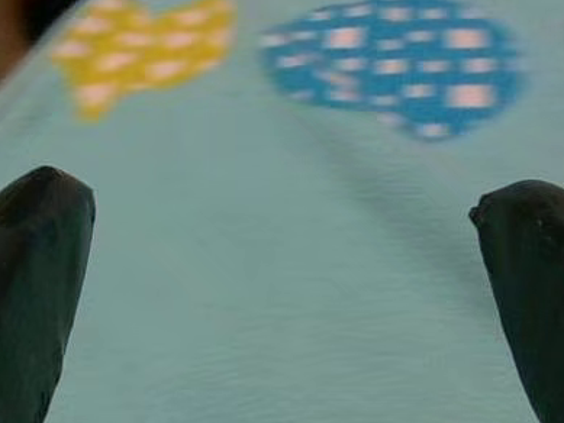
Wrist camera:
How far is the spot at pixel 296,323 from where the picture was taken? Roughly 19.9 centimeters from the viewpoint.
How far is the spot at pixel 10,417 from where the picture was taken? Roughly 6.8 centimeters from the viewpoint.
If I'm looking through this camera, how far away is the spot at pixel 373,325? It's 19.6 centimeters away.
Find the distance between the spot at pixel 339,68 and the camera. It's 30.3 centimeters away.
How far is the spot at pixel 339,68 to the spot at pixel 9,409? Approximately 26.2 centimeters.
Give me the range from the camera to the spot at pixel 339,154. I'd estimate 25.6 centimeters.
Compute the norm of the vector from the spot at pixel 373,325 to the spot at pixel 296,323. That's roughly 2.5 centimeters.
